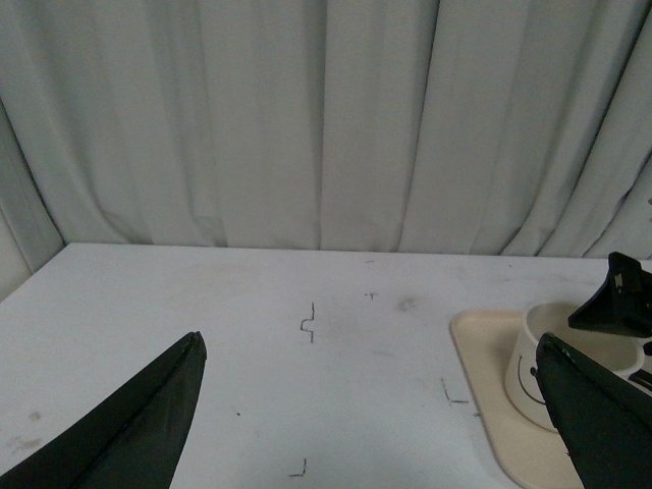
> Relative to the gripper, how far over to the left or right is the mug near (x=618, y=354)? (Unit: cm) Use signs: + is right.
23.9
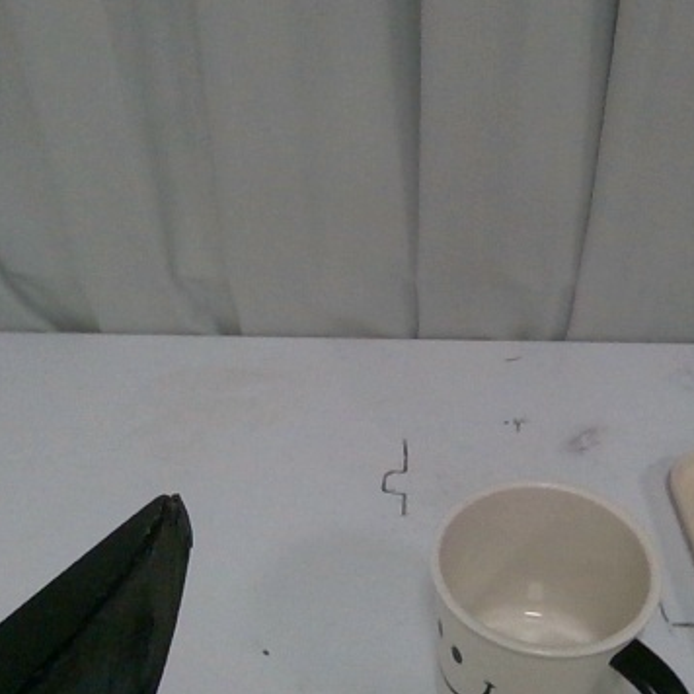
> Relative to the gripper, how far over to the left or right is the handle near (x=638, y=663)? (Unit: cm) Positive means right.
7.3
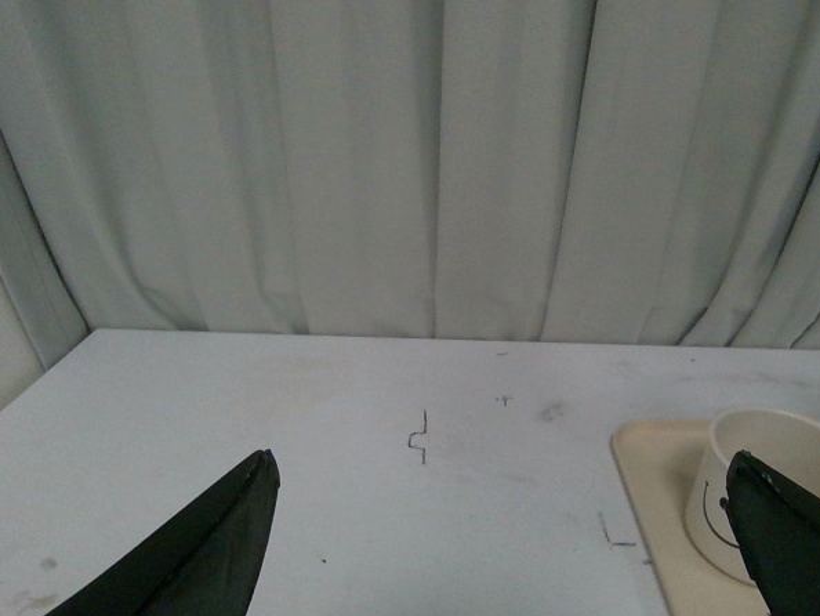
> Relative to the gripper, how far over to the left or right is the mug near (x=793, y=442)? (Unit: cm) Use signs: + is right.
23.2
